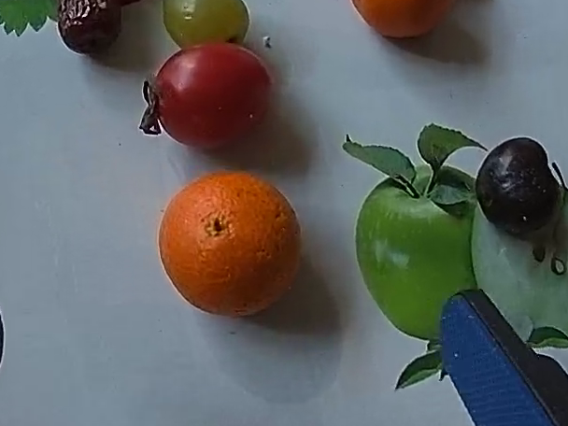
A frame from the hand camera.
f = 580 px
> To make the dark plum bump the red tomato located at <213, 93> by a sideways shove, should the shove go rightward or leftward, as the camera sees it?
leftward
> Taking image rows numbered from the top, is the row of the dark plum minus the row of the red tomato located at <213, 93> negative or positive?
positive
> Would it be false to say the dark plum is to the right of the red tomato located at <213, 93> from the camera's view?
no
